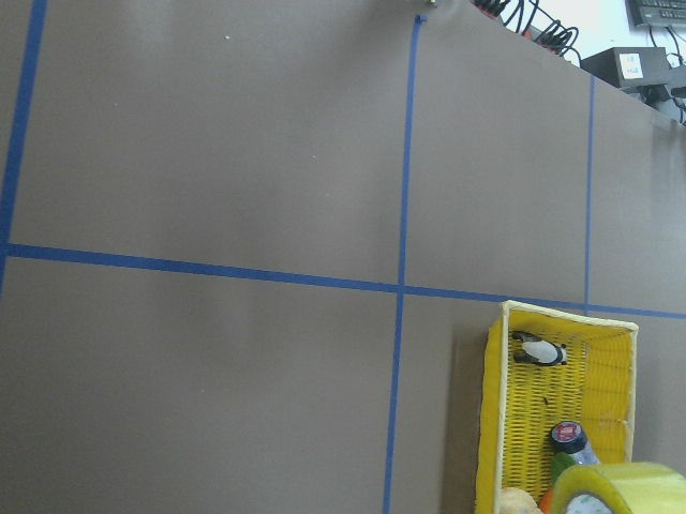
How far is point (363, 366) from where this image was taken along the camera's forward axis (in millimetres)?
562

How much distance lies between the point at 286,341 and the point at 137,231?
0.179 metres

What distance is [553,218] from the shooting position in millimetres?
773

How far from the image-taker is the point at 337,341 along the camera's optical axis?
1.786ft

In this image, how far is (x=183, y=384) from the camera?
0.452m

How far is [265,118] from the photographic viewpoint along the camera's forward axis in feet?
1.675

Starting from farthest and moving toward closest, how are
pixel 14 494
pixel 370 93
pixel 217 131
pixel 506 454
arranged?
pixel 506 454
pixel 370 93
pixel 217 131
pixel 14 494

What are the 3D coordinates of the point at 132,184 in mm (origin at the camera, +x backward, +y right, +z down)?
(-437, -185, -65)

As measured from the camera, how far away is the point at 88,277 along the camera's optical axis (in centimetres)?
41.4

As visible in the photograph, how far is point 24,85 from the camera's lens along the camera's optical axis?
0.395 metres

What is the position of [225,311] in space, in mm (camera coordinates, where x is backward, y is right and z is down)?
(-477, -112, 50)

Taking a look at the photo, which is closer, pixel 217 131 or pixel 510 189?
pixel 217 131

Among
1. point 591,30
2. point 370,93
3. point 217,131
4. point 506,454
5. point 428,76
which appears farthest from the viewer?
point 591,30

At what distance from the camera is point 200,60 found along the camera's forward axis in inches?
18.77

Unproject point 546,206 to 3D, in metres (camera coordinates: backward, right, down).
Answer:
(-0.764, 0.312, -0.081)

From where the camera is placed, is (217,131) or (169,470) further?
(217,131)

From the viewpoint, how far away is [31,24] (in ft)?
1.314

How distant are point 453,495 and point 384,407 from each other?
0.166 meters

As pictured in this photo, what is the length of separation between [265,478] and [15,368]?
245 mm

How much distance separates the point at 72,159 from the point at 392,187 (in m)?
0.340

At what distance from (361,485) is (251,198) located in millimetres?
337

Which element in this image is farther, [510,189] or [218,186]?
[510,189]

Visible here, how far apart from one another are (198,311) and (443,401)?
0.333 metres
